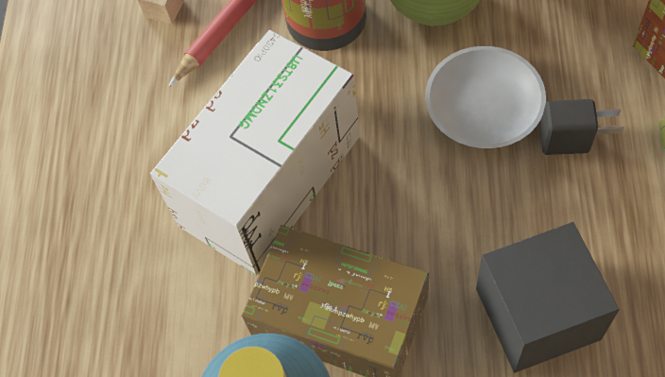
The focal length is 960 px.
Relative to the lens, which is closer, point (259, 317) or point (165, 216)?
point (259, 317)

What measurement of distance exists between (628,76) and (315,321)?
28.1cm

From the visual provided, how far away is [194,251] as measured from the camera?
618 millimetres

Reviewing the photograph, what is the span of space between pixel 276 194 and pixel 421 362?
0.439 ft

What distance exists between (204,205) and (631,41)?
32.5 centimetres

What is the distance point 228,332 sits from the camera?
1.945 feet

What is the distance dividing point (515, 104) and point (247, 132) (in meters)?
0.19

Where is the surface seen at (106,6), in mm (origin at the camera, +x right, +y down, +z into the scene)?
(-168, -135, 712)

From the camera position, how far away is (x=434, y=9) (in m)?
0.64

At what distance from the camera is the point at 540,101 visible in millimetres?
631

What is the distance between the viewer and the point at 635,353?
568 mm

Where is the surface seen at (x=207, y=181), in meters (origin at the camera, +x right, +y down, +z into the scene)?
(-0.072, -0.004, 0.552)

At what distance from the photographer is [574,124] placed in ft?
1.96

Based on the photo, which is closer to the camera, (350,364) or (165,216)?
(350,364)

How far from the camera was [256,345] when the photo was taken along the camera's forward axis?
47.3 cm

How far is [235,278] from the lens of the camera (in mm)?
608
